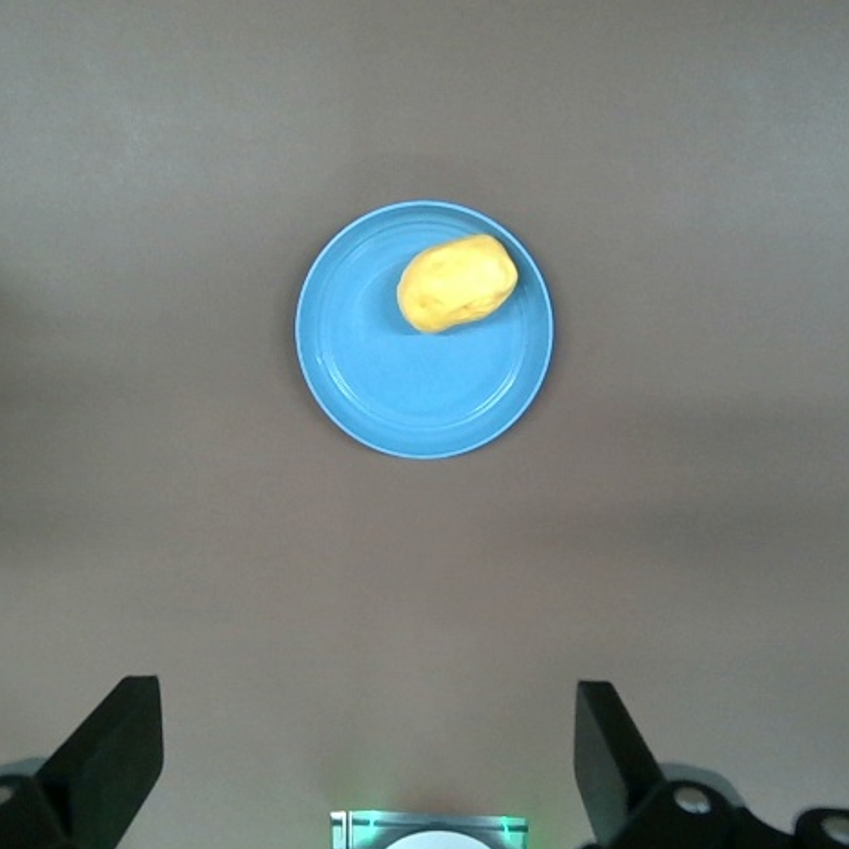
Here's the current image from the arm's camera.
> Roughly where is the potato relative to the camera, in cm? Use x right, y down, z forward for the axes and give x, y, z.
2.5, -11.4, 50.5
